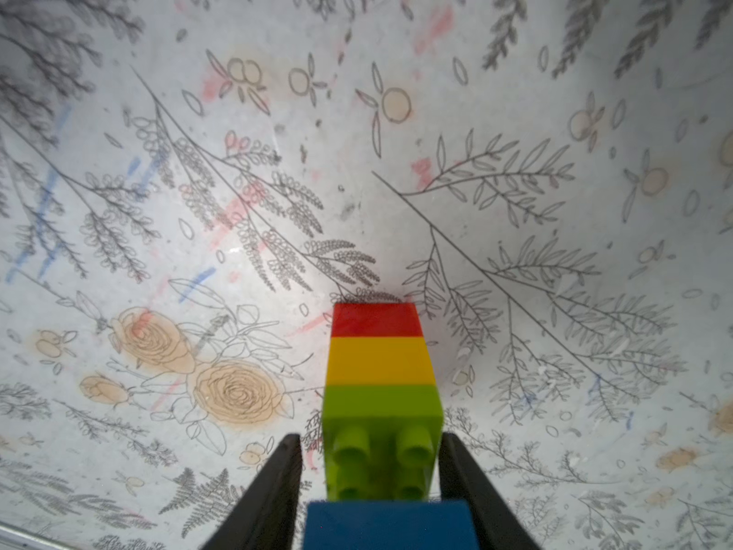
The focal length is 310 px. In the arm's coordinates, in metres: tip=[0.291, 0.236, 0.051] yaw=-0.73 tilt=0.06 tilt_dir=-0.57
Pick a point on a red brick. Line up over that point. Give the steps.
Red brick: pixel (374, 320)
Spot straight below the gripper: (371, 450)
Offset right in the image ~ 0.002 m
Offset up in the image ~ 0.026 m
Image right, in the arm's axes = (cos(yaw), sin(yaw)) = (cos(-0.73), sin(-0.73)) = (0.745, -0.667)
Image up, in the arm's axes = (-sin(yaw), cos(yaw)) = (0.667, 0.745)
Move = offset right * image right + offset up * image up = 0.002 * (0.745, -0.667) + 0.026 * (0.667, 0.745) = (0.019, 0.018) m
New position = tip + move = (0.291, 0.236) + (0.019, 0.018) = (0.310, 0.254) m
Distance to move = sqrt(0.019**2 + 0.018**2) = 0.026 m
Lined up before the move (within 0.02 m)? 0.026 >= 0.02, so no
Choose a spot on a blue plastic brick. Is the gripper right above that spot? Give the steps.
Blue plastic brick: pixel (391, 526)
Spot straight below the gripper: (371, 450)
Offset right in the image ~ 0.001 m
Offset up in the image ~ 0.024 m, ignoring height (the point only appears below the landing spot because of the viewpoint)
Image right, in the arm's axes = (cos(yaw), sin(yaw)) = (cos(-0.73), sin(-0.73)) = (0.745, -0.667)
Image up, in the arm's axes = (-sin(yaw), cos(yaw)) = (0.667, 0.745)
Move = offset right * image right + offset up * image up = 0.001 * (0.745, -0.667) + 0.024 * (0.667, 0.745) = (0.017, 0.017) m
New position = tip + move = (0.291, 0.236) + (0.017, 0.017) = (0.308, 0.253) m
Distance to move = sqrt(0.017**2 + 0.017**2) = 0.024 m
Lined up (within 0.02 m)? 0.024 >= 0.02, so no
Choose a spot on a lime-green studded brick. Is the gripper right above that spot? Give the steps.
Lime-green studded brick: pixel (380, 404)
Spot straight below the gripper: (371, 450)
Offset right in the image ~ 0.002 m
Offset up in the image ~ 0.023 m
Image right, in the arm's axes = (cos(yaw), sin(yaw)) = (cos(-0.73), sin(-0.73)) = (0.745, -0.667)
Image up, in the arm's axes = (-sin(yaw), cos(yaw)) = (0.667, 0.745)
Move = offset right * image right + offset up * image up = 0.002 * (0.745, -0.667) + 0.023 * (0.667, 0.745) = (0.017, 0.016) m
New position = tip + move = (0.291, 0.236) + (0.017, 0.016) = (0.308, 0.252) m
Distance to move = sqrt(0.017**2 + 0.016**2) = 0.023 m
Lined up (within 0.02 m)? 0.023 >= 0.02, so no
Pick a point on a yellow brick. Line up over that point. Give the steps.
Yellow brick: pixel (379, 360)
Spot straight below the gripper: (371, 450)
Offset right in the image ~ 0.002 m
Offset up in the image ~ 0.025 m
Image right, in the arm's axes = (cos(yaw), sin(yaw)) = (cos(-0.73), sin(-0.73)) = (0.745, -0.667)
Image up, in the arm's axes = (-sin(yaw), cos(yaw)) = (0.667, 0.745)
Move = offset right * image right + offset up * image up = 0.002 * (0.745, -0.667) + 0.025 * (0.667, 0.745) = (0.018, 0.017) m
New position = tip + move = (0.291, 0.236) + (0.018, 0.017) = (0.309, 0.253) m
Distance to move = sqrt(0.018**2 + 0.017**2) = 0.025 m
Lined up before the move (within 0.02 m)? 0.025 >= 0.02, so no
